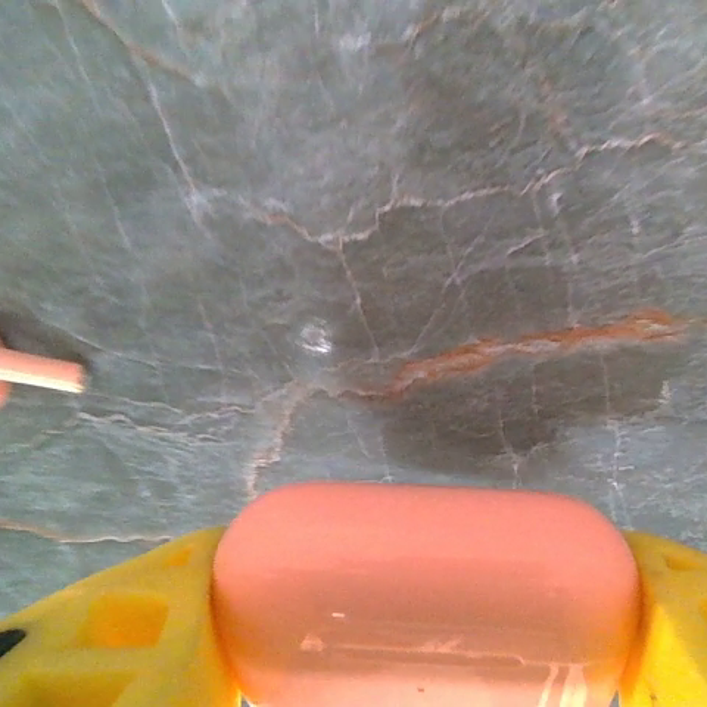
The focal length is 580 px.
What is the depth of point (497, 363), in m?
0.110
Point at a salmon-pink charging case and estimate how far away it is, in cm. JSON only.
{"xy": [368, 595], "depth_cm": 6.7}
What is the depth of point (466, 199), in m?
0.097
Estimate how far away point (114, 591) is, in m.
0.070
